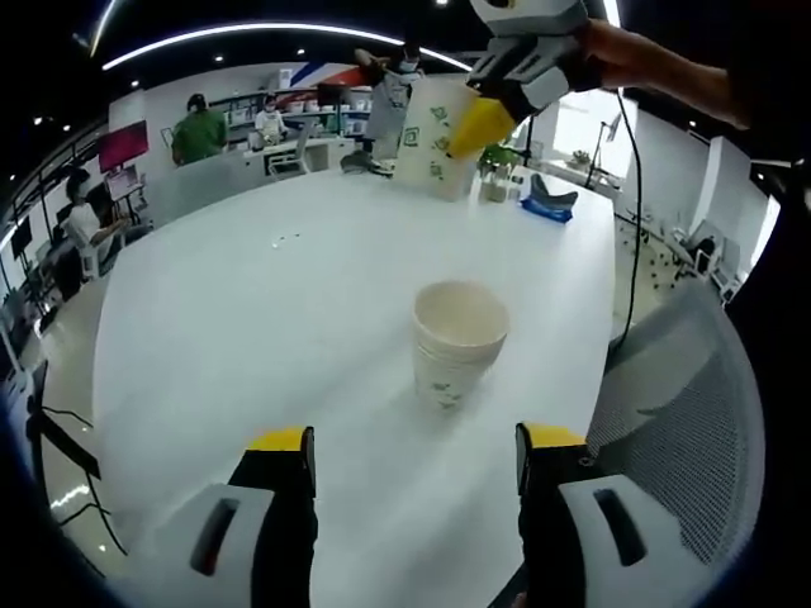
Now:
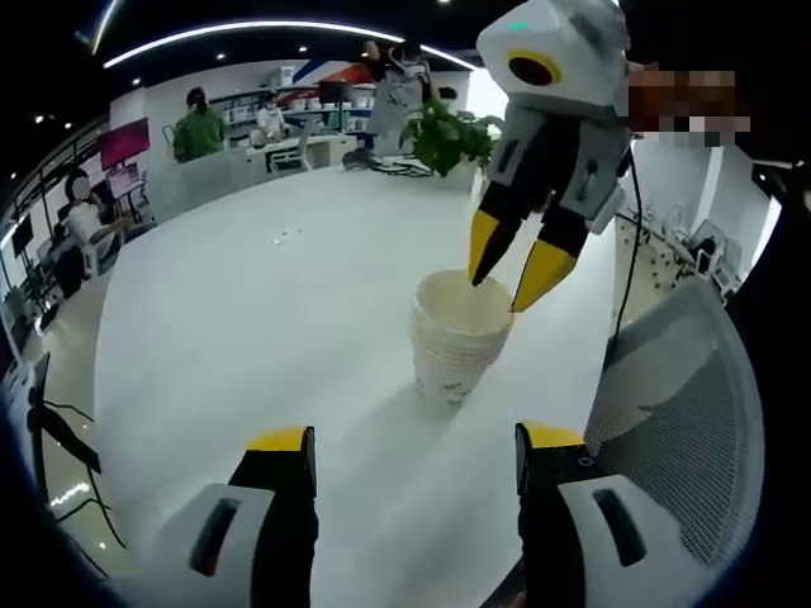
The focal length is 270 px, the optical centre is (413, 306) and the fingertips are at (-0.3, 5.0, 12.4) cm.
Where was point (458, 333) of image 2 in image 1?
[455, 348]
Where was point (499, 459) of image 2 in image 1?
[500, 459]
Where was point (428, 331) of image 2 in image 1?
[427, 337]
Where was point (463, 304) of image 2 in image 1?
[459, 315]
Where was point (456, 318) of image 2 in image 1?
[453, 329]
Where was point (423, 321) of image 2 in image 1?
[421, 329]
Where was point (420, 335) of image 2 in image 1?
[418, 340]
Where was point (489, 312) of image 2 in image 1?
[485, 322]
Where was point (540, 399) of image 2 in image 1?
[541, 400]
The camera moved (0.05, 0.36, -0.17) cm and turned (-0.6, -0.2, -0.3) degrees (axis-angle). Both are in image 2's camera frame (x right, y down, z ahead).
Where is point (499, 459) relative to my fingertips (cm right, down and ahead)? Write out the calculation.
Match in image 1: (500, 459)
Lens distortion: too large to triangulate
Depth ≈ 20.4 cm
Right of the camera ≈ 7.7 cm
Down from the camera ≈ 13.7 cm
From the fingertips = (right, down, depth) - fingertips = (7.7, 13.7, 20.4) - (-0.3, 5.0, 12.4) = (8.0, 8.7, 8.0) cm
Between the fingers? no
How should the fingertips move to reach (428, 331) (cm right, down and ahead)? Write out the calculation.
Match in image 1: (427, 337)
Lens distortion: small
Corrected for the turn = (427, 337) rotated by (0.6, 0.2, 0.3) degrees = (428, 334)
Disparity in y = 334 - 331 = 3 px, too small to triangulate
Depth ≈ 19.0 cm
Right of the camera = (x - centre x) * depth / focal length = (428 - 413) * 19.0 / 270 = 1.1 cm
Down from the camera = (y - centre y) * depth / focal length = (331 - 306) * 19.0 / 270 = 1.8 cm
From the fingertips = (right, down, depth) - fingertips = (1.1, 1.8, 19.0) - (-0.3, 5.0, 12.4) = (1.4, -3.2, 6.6) cm
Between the fingers? no
